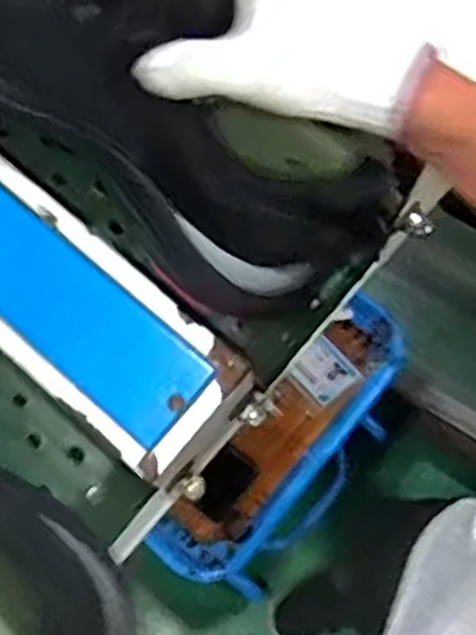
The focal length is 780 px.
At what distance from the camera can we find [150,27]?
0.414 metres

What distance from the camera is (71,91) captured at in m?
0.453

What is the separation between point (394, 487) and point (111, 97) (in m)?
1.026

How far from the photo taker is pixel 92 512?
0.532m

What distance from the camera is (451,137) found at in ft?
1.276

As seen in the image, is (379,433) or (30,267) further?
(379,433)

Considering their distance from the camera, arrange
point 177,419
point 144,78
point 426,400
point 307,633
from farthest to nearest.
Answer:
point 307,633 > point 426,400 > point 177,419 > point 144,78

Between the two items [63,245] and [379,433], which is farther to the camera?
[379,433]

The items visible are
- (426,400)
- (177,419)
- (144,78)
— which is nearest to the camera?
(144,78)

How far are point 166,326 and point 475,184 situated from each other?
216 millimetres

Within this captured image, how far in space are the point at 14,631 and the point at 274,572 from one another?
3.520 feet

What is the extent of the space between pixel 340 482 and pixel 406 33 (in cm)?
91.8

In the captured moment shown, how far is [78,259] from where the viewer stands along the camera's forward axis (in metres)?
0.536

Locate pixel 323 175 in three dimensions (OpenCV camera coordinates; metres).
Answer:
(0.046, -0.078, 0.430)

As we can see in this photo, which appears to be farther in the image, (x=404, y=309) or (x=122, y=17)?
(x=404, y=309)

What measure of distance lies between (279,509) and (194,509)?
0.306 feet

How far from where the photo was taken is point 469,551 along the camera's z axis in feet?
1.892

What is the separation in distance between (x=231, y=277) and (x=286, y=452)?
0.423 metres

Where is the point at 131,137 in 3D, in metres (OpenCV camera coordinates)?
(-0.062, -0.106, 0.454)

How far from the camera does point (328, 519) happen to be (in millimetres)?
1326

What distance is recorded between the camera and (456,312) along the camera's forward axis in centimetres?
139.1

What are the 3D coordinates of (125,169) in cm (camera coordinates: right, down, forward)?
(-7.0, -9.2, 48.2)

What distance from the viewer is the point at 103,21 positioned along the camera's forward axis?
1.379 ft
